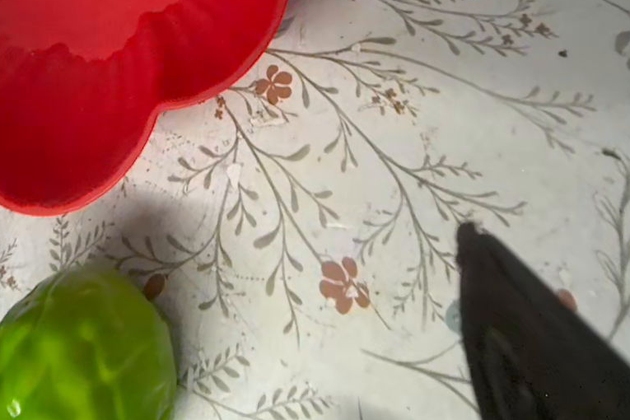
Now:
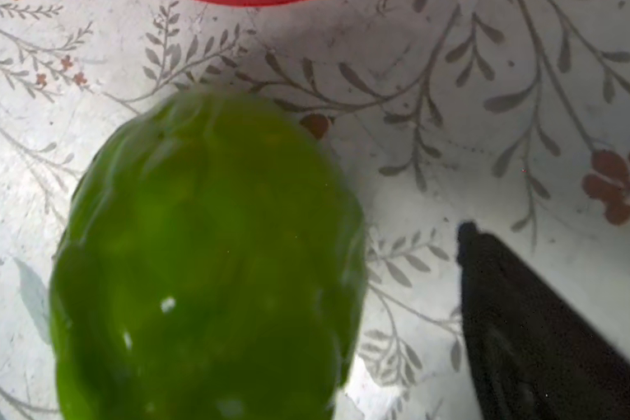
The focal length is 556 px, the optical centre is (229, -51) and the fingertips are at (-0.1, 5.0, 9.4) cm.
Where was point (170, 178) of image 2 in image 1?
[18, 326]
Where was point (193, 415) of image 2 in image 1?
out of view
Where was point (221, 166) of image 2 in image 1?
[47, 315]
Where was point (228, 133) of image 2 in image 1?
[60, 293]
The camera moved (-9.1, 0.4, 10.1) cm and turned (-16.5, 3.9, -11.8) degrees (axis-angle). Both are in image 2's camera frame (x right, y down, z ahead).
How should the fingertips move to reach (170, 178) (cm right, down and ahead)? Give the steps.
Match in image 1: (18, 326)
Lens distortion: small
Without the rotation = (18, 326) rotated by (16.5, -3.9, 11.8) degrees = (-48, 87)
Disparity in x = -48 - 170 = -218 px
Pixels from centre = -48 - 229 = -277 px
Depth = (focal length × move right - pixels from centre × move ahead) / disparity = (556 × (-9.1) - (-277) × 10.1) / (-218) = (-5059.6 - (-2797.7)) / (-218) = -2261.9 / (-218) = 10.4 cm
Right of the camera ≈ -1.1 cm
Down from the camera ≈ 4.0 cm
From the fingertips = (right, down, depth) - fingertips = (-1.1, 4.0, 10.4) - (-0.1, 5.0, 9.4) = (-1.0, -1.0, 1.0) cm
If I closed now, would that point be between the fingertips? maybe
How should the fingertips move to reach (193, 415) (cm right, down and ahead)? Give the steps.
Match in image 1: out of view, so can't triangulate
Depth ≈ 9.0 cm
Right of the camera ≈ -0.6 cm
Down from the camera ≈ 7.1 cm
From the fingertips = (right, down, depth) - fingertips = (-0.6, 7.1, 9.0) - (-0.1, 5.0, 9.4) = (-0.5, 2.1, -0.4) cm
If I closed now, would that point be between the fingertips? maybe
